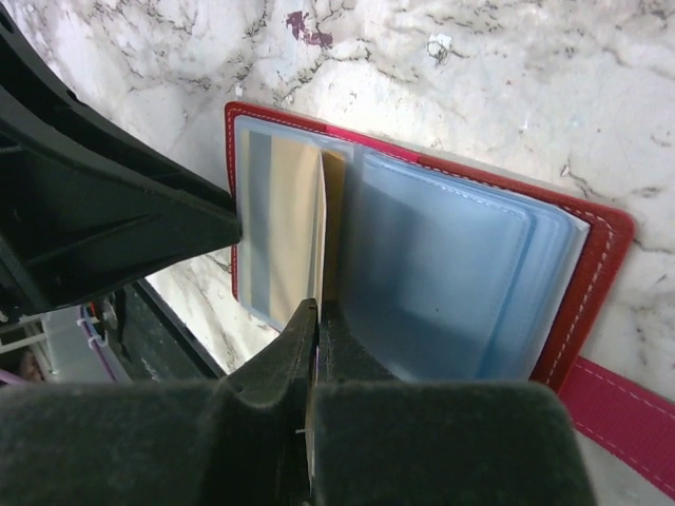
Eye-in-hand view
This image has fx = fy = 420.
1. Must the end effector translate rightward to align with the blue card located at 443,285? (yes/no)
yes
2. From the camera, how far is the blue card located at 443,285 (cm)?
12.8 cm
